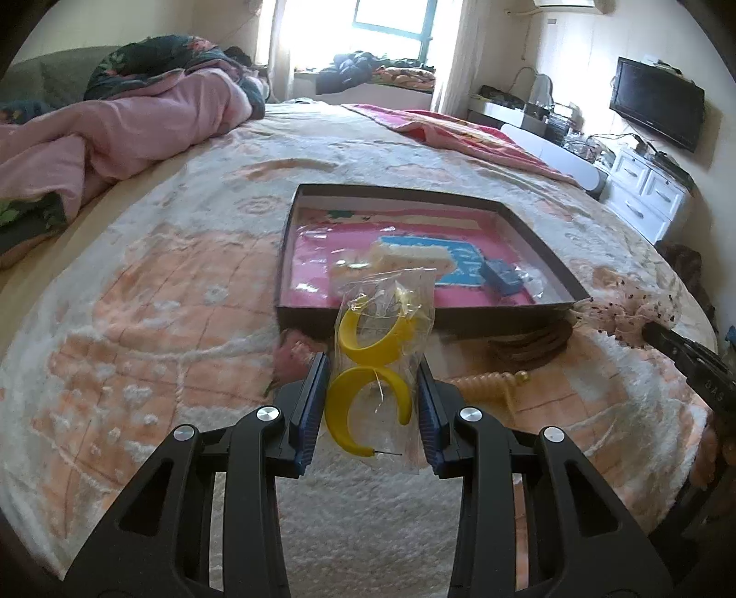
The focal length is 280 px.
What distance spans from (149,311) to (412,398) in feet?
0.747

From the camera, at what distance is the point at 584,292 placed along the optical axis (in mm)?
236

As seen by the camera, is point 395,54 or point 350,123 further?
point 395,54

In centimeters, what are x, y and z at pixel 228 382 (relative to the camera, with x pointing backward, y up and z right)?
(-16.3, -5.8, -9.0)

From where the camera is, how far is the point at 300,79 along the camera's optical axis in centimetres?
204.8

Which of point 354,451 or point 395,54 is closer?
point 354,451

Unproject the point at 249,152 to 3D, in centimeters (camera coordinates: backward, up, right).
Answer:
(-53.5, 31.0, -26.0)

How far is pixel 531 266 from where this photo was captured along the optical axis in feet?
1.053

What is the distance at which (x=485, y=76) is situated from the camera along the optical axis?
85.44 inches

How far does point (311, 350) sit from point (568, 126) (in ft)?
8.524

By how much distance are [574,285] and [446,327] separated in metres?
0.180

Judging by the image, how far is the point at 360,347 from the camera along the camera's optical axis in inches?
4.34

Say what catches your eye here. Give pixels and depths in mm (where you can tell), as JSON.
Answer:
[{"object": "cream spiral hair tie", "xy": [488, 383]}, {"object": "pink quilt", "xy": [115, 133]}, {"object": "blue card", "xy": [461, 264]}, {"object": "brown hairband", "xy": [529, 345], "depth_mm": 213}, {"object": "small blue box", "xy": [502, 278], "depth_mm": 252}, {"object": "cream hair clip", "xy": [404, 257], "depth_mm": 230}]

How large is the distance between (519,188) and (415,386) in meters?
0.688

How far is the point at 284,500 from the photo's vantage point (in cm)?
11.4

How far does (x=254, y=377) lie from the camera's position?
6.73 inches

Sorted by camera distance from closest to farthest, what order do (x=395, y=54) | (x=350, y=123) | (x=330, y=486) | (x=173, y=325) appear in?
(x=330, y=486) → (x=173, y=325) → (x=350, y=123) → (x=395, y=54)

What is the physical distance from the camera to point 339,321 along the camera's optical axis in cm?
12.1
